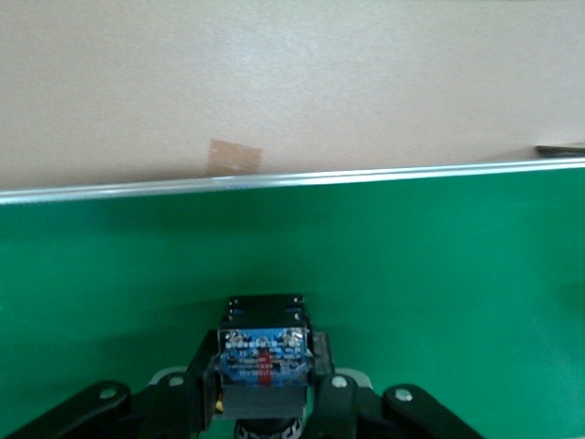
whats closer to the camera pixel <24, 168> or pixel <167, 402>
Answer in a sentence. -> Between pixel <24, 168> and pixel <167, 402>, the lens is nearest to pixel <167, 402>.
Check whether pixel <396, 412> lies at a greater depth than pixel <384, 78>. Yes or no? -> No
What's the distance between pixel <384, 78> and pixel <24, 168>? Answer in a sentence. -> The Euclidean distance from pixel <384, 78> to pixel <24, 168> measures 8.1 in.
How far does the camera sit from pixel <322, 225>? Answer in a sentence. -> Seen from the camera, pixel <322, 225> lies at a depth of 5.9 in.
